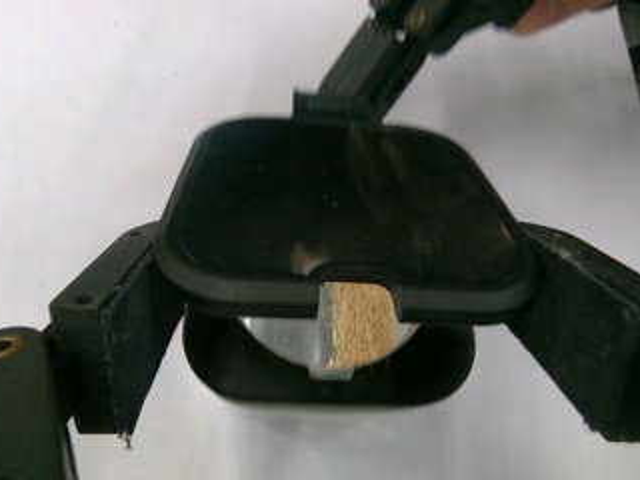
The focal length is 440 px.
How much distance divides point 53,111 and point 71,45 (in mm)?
50

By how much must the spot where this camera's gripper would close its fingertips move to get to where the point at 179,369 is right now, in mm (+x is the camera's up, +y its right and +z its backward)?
(-52, -63, -66)

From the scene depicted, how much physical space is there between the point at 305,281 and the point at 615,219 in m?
0.227

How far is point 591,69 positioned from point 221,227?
29.5 cm

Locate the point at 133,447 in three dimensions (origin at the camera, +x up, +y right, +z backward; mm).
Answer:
(-80, -72, -163)

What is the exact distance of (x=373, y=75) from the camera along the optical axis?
152 millimetres

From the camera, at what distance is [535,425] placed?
18.6 centimetres

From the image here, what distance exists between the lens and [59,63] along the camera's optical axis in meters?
0.241

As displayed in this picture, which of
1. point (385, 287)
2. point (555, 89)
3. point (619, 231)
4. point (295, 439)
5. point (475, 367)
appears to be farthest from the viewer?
point (555, 89)

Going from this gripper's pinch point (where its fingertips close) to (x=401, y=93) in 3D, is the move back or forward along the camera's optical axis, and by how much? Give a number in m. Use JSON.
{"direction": "forward", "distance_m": 0.051}

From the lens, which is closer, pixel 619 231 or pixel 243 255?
pixel 243 255

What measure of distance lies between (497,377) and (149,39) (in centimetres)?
26.3

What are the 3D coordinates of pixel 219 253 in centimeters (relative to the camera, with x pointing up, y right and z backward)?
(-0.2, -1.8, -7.7)

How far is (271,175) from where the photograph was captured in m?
0.093

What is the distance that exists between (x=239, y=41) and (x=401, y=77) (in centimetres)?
14.4

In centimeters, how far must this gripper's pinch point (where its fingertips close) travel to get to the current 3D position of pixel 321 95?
5.3

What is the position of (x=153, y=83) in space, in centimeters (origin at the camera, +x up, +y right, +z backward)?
(8.9, -9.5, -24.1)

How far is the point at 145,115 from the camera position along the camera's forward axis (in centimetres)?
23.1

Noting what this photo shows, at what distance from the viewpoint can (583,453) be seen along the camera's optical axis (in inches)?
7.23

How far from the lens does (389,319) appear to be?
0.251 feet

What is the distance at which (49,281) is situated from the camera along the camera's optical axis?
7.39 inches

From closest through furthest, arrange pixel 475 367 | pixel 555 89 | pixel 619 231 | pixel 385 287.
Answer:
pixel 385 287 → pixel 475 367 → pixel 619 231 → pixel 555 89

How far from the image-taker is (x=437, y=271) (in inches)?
3.09

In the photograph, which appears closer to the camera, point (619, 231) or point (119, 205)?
point (119, 205)

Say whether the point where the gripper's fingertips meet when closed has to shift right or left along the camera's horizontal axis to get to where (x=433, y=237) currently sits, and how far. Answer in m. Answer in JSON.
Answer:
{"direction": "right", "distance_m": 0.017}

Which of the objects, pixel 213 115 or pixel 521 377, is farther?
pixel 213 115

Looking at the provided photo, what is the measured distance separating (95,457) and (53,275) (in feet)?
0.265
